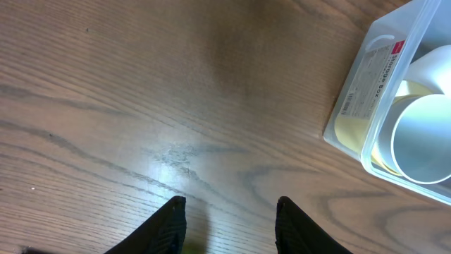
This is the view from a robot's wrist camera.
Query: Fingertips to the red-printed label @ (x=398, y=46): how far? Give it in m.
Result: 0.220
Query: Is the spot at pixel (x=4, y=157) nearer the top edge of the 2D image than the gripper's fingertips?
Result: yes
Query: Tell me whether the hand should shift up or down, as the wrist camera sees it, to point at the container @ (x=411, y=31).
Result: up
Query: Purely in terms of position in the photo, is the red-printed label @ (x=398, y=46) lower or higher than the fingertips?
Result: higher
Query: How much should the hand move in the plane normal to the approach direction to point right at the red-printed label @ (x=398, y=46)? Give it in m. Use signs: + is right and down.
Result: +0.156, -0.049
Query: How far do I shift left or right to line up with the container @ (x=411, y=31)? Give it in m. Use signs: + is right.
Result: +0.159
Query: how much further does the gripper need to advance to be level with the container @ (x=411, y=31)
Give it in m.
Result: 0.141
